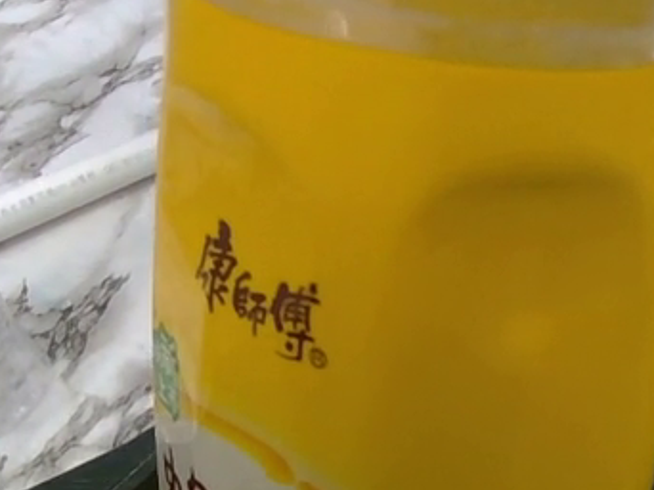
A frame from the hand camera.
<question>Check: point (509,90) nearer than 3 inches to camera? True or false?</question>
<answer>true</answer>
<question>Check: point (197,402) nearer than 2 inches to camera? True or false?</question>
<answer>false</answer>
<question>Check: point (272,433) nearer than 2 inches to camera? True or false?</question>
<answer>false</answer>
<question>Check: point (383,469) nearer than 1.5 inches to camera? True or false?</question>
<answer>false</answer>
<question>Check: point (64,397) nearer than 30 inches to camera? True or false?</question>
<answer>true</answer>
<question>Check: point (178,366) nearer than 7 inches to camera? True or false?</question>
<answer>true</answer>
